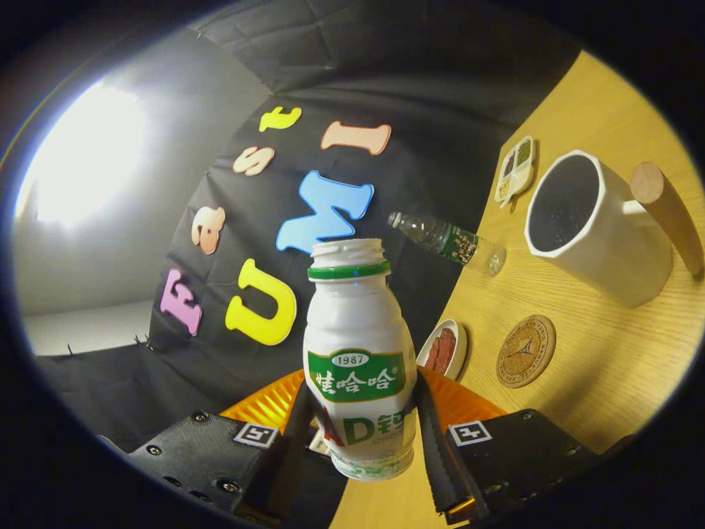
depth from camera for the small white dish @ [444, 347]
Measure in centimetres. Answer in JSON.
=> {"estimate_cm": 33.8}
How far does the little divided tray @ [515, 169] lie from the point of view of this shot? Measure in centimetres. Answer in JSON.
=> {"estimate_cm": 37.6}
What is the depth value of the round cork coaster @ [525, 350]? Measure in centimetres. Answer in JSON.
=> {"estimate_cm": 16.8}
How far back from the lens is the white juice bottle @ [358, 352]? Measure in centimetres. Answer in JSON.
=> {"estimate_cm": 9.2}
Along the optical axis, what's the offset from the spot at [334, 406] to the spot at [183, 234]? Measure in centimetres. Answer in JSON.
=> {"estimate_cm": 89.6}
